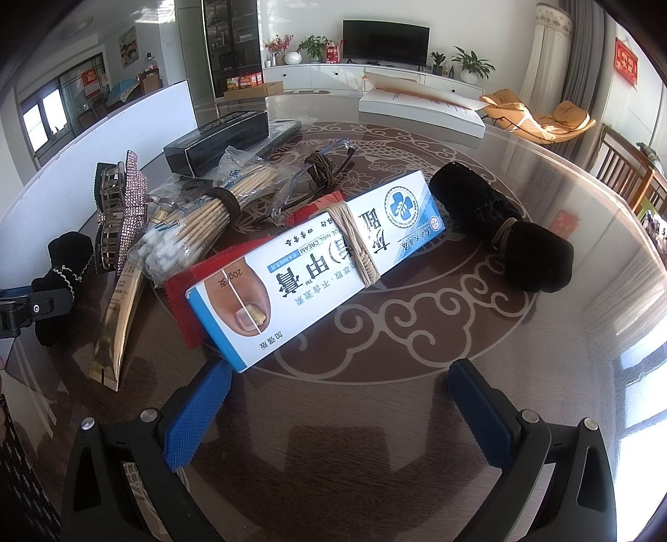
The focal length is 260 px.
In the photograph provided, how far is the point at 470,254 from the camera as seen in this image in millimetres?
155

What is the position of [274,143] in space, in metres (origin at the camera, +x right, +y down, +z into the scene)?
(-0.068, -0.151, 0.238)

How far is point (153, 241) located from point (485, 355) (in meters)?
0.19

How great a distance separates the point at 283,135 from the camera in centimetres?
25.0

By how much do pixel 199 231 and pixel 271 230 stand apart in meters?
0.05

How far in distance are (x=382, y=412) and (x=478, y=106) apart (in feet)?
1.57

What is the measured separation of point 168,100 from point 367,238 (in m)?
0.40

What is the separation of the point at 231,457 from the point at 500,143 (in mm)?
489

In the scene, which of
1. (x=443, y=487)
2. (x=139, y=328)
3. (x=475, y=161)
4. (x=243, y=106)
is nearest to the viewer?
(x=443, y=487)

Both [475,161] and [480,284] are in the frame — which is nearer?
[480,284]

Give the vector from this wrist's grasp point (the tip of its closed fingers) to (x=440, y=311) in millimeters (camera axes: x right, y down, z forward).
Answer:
(53, -22, 0)

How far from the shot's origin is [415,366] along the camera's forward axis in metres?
0.11

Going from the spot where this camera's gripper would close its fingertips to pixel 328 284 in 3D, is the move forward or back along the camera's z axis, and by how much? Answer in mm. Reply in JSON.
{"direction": "back", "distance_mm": 19}

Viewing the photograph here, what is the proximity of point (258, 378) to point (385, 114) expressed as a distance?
39.5cm

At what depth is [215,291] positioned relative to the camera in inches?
3.53

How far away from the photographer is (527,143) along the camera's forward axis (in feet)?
1.12

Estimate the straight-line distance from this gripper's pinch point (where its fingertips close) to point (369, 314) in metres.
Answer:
0.03

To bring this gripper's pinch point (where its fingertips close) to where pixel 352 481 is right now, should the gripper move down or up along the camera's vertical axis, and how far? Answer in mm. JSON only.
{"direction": "down", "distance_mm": 44}

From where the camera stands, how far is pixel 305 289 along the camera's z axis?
0.11 m

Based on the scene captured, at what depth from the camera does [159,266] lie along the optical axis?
0.376 ft

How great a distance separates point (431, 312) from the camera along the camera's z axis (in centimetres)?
13.0

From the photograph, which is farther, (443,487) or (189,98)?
(189,98)

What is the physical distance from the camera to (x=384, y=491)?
78 millimetres

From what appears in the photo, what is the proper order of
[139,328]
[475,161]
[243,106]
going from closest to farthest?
[139,328] < [475,161] < [243,106]

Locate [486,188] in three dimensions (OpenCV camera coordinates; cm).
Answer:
(9.9, -6.4, 14.2)

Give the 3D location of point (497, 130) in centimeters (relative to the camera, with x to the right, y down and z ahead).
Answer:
(30.6, -29.6, 35.6)

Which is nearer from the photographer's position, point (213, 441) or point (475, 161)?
point (213, 441)
